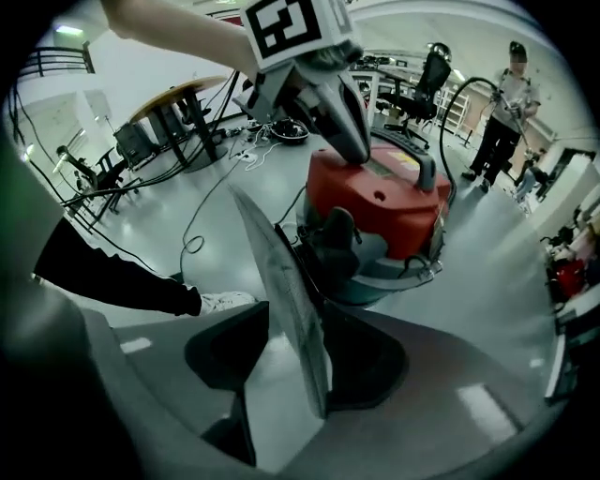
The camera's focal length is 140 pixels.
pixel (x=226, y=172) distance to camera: 1025 mm
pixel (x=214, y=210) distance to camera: 771 mm
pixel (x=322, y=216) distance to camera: 184 mm
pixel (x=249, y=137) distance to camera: 1417 mm
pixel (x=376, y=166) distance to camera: 158 mm
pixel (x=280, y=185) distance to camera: 852 mm
